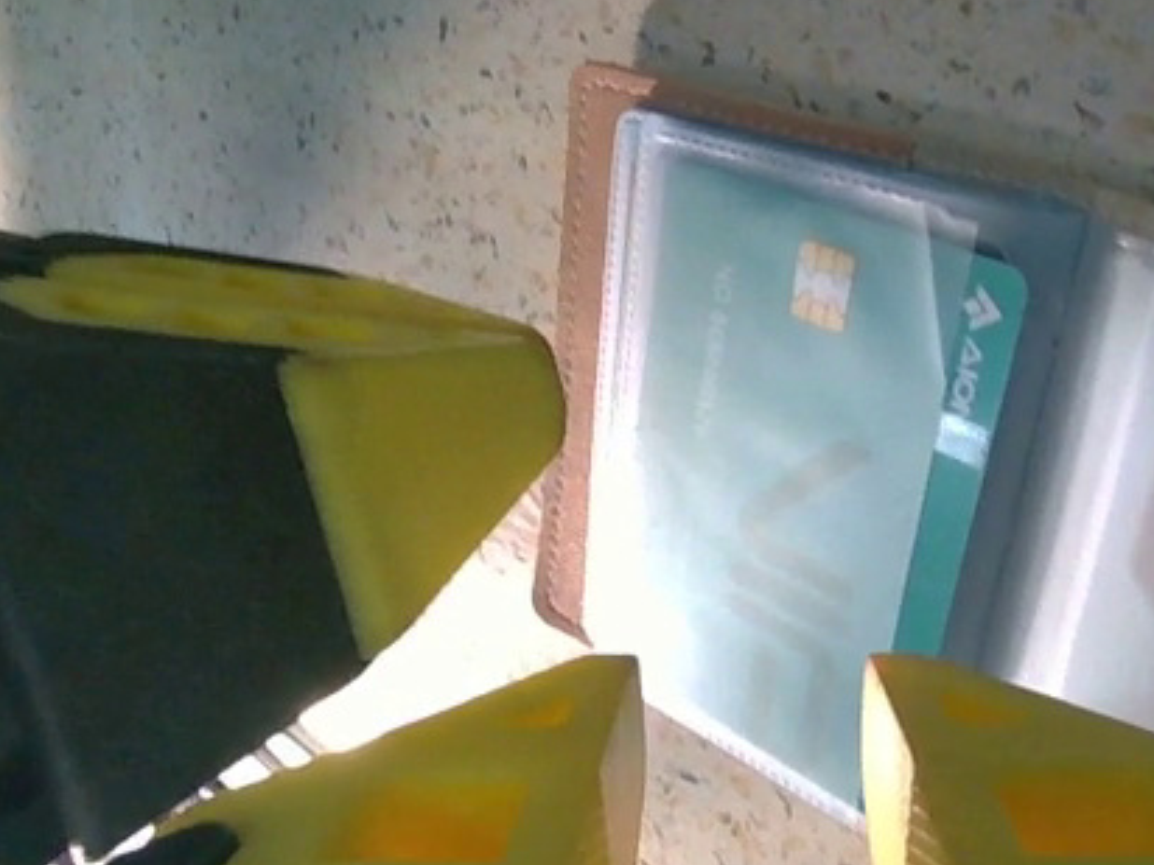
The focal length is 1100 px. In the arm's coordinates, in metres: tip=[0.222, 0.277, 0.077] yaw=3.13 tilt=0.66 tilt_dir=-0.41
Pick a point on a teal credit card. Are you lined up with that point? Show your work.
Teal credit card: pixel (827, 334)
Spot straight below the gripper: (1004, 499)
Error right in the picture: about -0.024 m
Error up in the picture: about 0.019 m
Picture right, in the arm's axes = (cos(yaw), sin(yaw)) = (cos(3.13), sin(3.13)) = (-1.000, 0.012)
Picture up, in the arm's axes = (-sin(yaw), cos(yaw)) = (-0.012, -1.000)
Move = error right * picture right + error up * picture up = -0.024 * (-1.000, 0.012) + 0.019 * (-0.012, -1.000) = (0.024, -0.019) m
New position = tip + move = (0.222, 0.277) + (0.024, -0.019) = (0.246, 0.258) m
Length of the move = sqrt(0.024^2 + (-0.019)^2) = 0.031 m
Lined up (within 0.02 m)? 0.031 >= 0.02, so no
